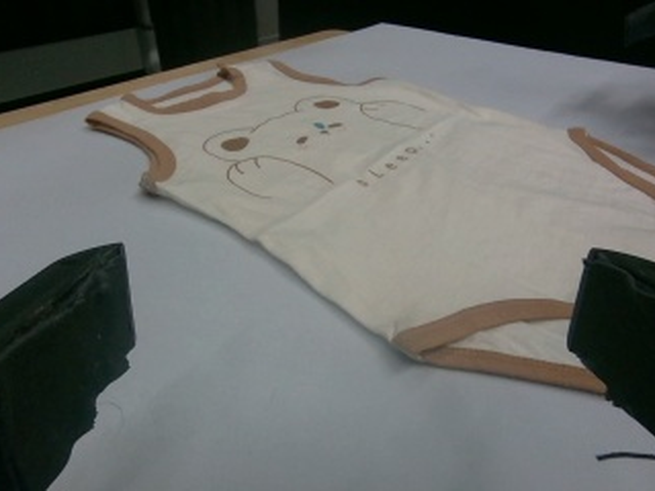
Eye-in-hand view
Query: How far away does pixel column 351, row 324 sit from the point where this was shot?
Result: Around 19.4 cm.
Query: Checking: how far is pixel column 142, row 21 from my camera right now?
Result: 169.6 cm.
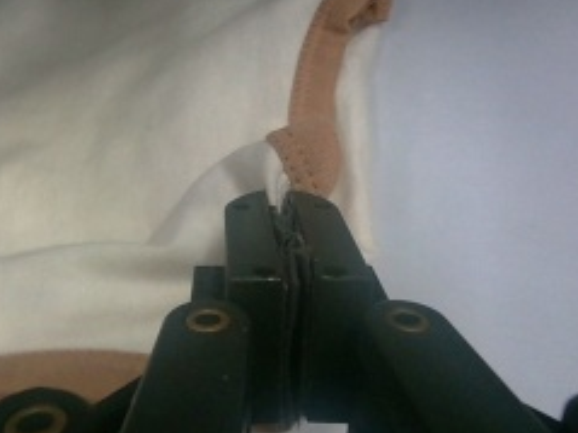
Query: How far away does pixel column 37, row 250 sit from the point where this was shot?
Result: Around 14.3 cm.
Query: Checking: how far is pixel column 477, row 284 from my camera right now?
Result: 13.9 cm.
